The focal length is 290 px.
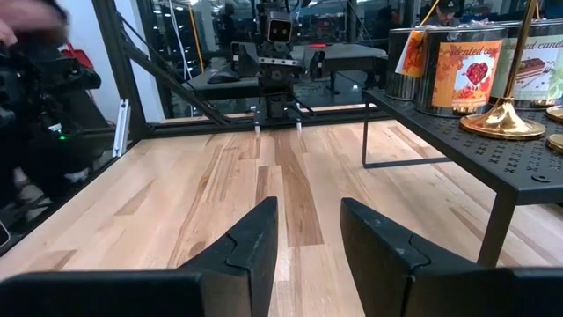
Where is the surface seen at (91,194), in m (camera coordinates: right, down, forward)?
(-0.343, 0.062, 0.508)

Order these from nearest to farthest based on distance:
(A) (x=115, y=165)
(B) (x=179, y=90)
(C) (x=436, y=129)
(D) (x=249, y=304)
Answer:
(D) (x=249, y=304), (C) (x=436, y=129), (A) (x=115, y=165), (B) (x=179, y=90)

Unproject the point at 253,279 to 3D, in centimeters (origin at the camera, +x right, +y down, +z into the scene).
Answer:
(-0.6, 2.6, 6.2)

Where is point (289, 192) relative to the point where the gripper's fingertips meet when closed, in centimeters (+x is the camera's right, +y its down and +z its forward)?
(0.1, 3.5, 36.2)

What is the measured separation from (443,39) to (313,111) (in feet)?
1.727

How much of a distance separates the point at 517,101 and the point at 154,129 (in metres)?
0.790

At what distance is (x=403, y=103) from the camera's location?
388mm

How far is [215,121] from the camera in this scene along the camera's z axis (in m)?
0.801

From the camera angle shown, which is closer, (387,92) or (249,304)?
(249,304)

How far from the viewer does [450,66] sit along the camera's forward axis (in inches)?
12.11

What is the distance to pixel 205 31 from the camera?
3.085m

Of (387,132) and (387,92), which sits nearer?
(387,92)

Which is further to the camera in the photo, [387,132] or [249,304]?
[387,132]

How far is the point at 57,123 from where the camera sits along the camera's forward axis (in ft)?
2.740

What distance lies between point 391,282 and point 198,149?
26.17 inches

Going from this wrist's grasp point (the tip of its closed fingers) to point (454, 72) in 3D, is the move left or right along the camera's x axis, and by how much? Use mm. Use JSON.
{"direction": "right", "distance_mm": 176}

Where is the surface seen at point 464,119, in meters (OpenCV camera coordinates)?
(0.185, -0.041, 0.290)

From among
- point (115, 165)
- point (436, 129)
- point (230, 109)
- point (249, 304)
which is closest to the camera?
point (249, 304)

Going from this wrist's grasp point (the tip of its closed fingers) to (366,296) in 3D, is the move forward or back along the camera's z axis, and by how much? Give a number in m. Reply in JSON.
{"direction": "back", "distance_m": 0.028}

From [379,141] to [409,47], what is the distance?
1.033ft

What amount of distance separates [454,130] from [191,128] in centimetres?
67.1

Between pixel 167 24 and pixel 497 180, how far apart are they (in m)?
3.641

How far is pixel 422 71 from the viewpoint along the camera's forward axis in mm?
346

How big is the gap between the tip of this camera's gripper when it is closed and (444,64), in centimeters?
28.9

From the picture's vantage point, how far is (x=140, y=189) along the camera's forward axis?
514mm

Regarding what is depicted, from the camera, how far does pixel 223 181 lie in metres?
0.521

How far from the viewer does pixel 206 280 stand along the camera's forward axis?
36 mm
